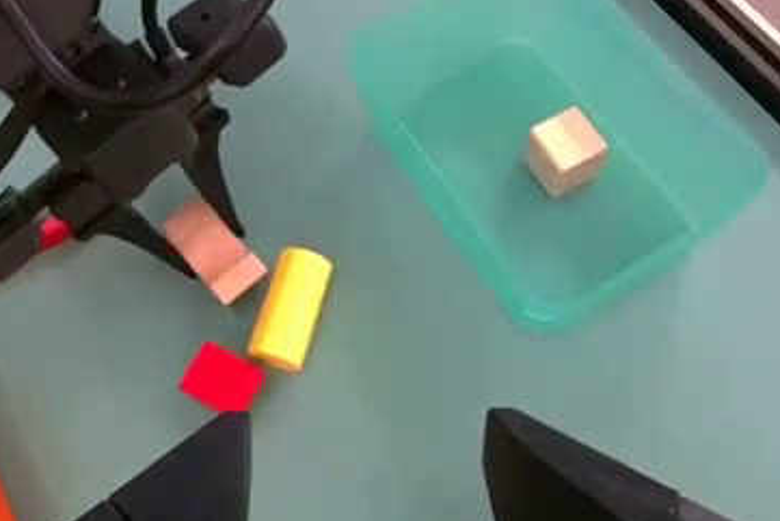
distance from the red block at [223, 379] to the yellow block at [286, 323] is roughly 0.044m
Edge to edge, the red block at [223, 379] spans 0.039m.
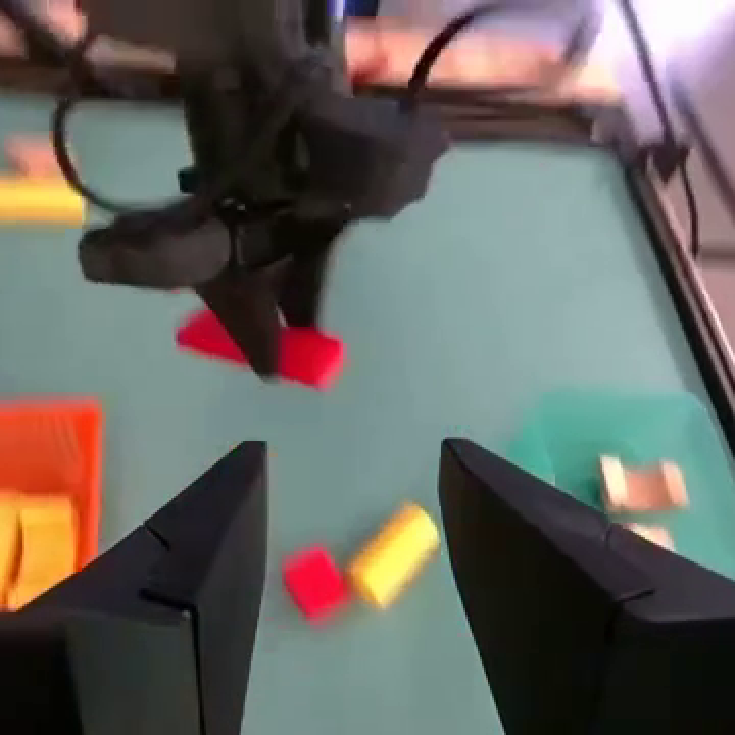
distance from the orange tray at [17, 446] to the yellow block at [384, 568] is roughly 0.241m
